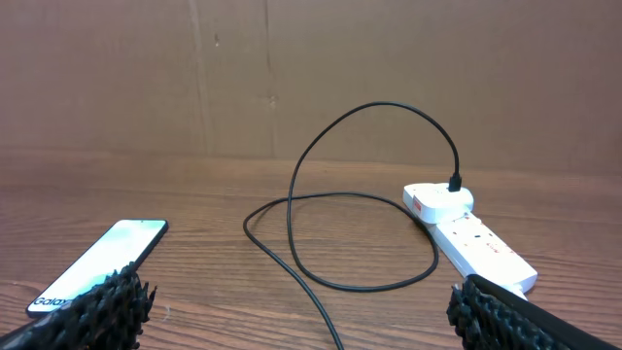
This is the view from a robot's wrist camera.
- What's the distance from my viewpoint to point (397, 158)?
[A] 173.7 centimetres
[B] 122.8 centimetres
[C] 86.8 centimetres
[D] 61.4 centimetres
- D
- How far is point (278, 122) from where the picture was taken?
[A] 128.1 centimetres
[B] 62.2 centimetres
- B
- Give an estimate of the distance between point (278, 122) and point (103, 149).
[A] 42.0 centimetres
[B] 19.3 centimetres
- A
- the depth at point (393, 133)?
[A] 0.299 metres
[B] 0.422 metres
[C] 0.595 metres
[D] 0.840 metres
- C
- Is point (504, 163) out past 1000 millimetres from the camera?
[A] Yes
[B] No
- B
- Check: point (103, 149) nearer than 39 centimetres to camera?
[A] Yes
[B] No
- B
